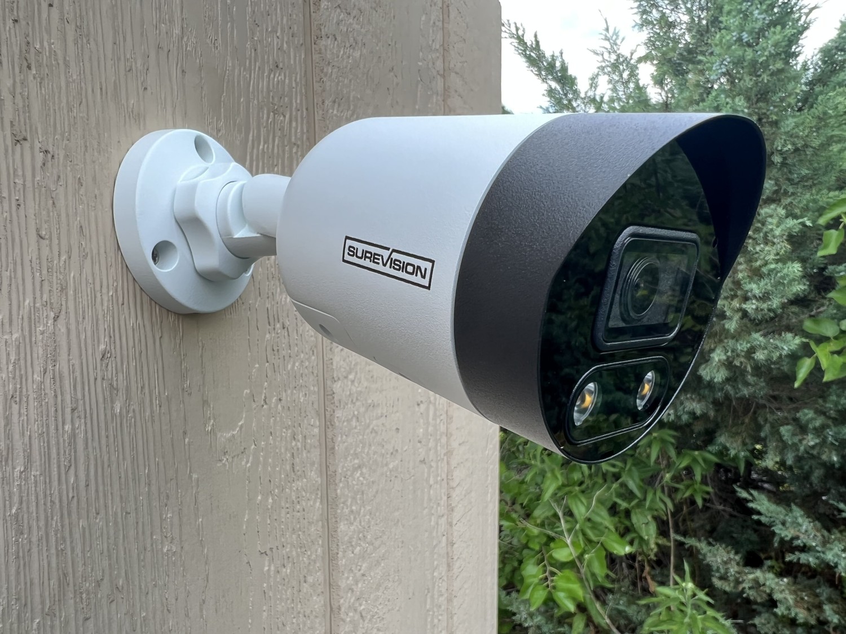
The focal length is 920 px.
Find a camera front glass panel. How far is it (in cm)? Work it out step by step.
Position in the image: (628, 309)
Opposite edges: (580, 459), (681, 150)
Apparent span = sqrt((681 - 580)**2 + (459 - 150)**2) = 325 px
True span ~ 7.7 cm
Distance = focal length * true span / apparent span = 920 * 7.7 / 325 = 21.8 cm
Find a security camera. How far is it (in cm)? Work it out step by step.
Position in the image: (475, 255)
Opposite edges: (114, 214), (723, 275)
Apparent span = sqrt((723 - 114)**2 + (275 - 214)**2) = 612 px
True span ~ 14.6 cm
Distance = focal length * true span / apparent span = 920 * 14.6 / 612 = 21.9 cm
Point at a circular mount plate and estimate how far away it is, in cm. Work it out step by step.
Position in the image: (161, 226)
Opposite edges: (152, 133), (181, 312)
Apparent span = sqrt((181 - 152)**2 + (312 - 133)**2) = 181 px
True span ~ 5.1 cm
Distance = focal length * true span / apparent span = 920 * 5.1 / 181 = 25.9 cm
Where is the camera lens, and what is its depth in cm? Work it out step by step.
Position in the image: (640, 287)
Opposite edges: (630, 319), (650, 258)
Apparent span = sqrt((650 - 630)**2 + (319 - 258)**2) = 64 px
True span ~ 1.5 cm
Distance = focal length * true span / apparent span = 920 * 1.5 / 64 = 21.6 cm
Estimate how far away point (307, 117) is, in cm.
32.7
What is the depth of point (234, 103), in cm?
28.9
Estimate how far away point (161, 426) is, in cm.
26.5
